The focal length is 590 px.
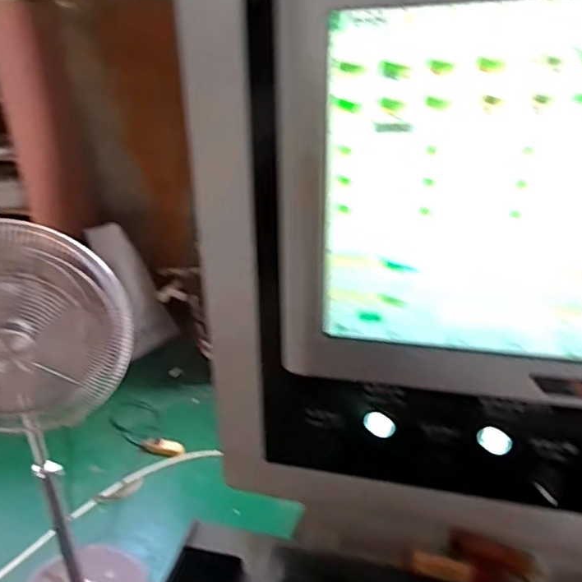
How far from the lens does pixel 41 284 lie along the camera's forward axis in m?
1.205

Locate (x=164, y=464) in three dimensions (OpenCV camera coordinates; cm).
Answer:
(-51.0, 70.1, 225.6)

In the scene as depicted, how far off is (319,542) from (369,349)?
236mm

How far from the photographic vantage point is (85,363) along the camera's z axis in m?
1.251

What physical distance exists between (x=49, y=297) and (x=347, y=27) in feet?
3.094

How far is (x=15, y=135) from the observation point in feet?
8.497

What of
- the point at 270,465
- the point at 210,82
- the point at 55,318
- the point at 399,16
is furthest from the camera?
the point at 55,318

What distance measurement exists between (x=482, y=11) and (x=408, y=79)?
62 mm

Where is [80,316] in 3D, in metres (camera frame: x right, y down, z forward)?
(-0.449, 0.057, 1.213)

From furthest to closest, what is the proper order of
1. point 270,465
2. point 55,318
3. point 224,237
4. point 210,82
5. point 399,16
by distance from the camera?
point 55,318, point 270,465, point 224,237, point 210,82, point 399,16

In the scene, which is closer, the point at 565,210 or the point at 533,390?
the point at 565,210

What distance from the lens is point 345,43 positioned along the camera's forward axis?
48.5 cm

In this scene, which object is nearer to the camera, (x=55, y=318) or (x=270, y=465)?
(x=270, y=465)

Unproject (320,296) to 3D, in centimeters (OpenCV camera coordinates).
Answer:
(2.5, 0.8, 57.4)

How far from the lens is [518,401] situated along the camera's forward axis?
56.2cm

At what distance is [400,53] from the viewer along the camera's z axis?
480 millimetres

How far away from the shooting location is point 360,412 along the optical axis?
0.614 metres

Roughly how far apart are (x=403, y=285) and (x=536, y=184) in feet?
0.419

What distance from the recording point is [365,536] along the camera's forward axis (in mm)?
627

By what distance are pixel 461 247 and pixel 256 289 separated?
7.54 inches

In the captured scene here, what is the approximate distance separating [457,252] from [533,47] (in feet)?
0.503

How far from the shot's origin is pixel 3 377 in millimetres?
1291

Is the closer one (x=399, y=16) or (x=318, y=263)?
(x=399, y=16)
